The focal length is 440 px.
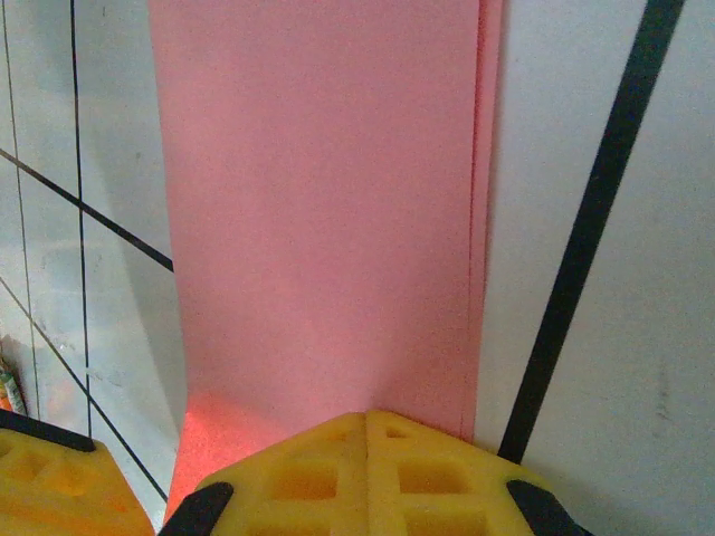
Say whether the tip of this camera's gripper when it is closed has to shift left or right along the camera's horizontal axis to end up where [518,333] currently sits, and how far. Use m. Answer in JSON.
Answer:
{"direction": "right", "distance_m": 0.024}

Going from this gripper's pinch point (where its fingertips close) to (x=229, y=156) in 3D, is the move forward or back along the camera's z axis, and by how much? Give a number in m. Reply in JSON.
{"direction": "forward", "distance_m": 0.021}

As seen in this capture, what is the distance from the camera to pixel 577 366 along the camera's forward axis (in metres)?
0.065

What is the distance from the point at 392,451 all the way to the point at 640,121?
5.9 centimetres

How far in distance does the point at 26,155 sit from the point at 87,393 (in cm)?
13.3

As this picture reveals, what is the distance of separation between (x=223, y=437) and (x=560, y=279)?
0.379 feet

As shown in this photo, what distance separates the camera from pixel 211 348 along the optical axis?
0.442 feet

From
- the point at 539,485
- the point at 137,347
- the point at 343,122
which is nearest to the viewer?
the point at 539,485

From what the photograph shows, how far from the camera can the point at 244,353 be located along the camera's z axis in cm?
12.3

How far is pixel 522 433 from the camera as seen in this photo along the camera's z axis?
0.072 meters

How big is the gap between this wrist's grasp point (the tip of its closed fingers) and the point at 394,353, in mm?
20

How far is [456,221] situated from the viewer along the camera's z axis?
0.074 m

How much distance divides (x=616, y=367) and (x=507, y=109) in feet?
0.133

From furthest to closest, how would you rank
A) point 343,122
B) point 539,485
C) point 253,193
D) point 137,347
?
point 137,347 > point 253,193 > point 343,122 > point 539,485

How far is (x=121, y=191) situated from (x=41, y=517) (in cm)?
10.6

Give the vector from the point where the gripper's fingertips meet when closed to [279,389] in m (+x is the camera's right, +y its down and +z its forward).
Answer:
(-0.022, -0.004, 0.021)

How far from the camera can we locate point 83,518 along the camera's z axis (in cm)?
11.0

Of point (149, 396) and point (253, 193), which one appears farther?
point (149, 396)

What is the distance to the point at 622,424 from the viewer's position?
0.203ft

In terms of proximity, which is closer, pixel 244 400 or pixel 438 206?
pixel 438 206

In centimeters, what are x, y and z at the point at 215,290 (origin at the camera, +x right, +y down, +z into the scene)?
(-4.1, 0.5, 12.9)

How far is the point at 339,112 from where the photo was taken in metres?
0.088

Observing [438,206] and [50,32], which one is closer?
[438,206]

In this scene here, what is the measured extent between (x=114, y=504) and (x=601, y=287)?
0.129 m

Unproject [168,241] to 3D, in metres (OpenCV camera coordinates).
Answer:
(-0.062, -0.010, 0.144)

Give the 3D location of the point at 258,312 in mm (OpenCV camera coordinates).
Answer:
(-26, 10, 116)

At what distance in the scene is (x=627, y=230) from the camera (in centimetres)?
5.8
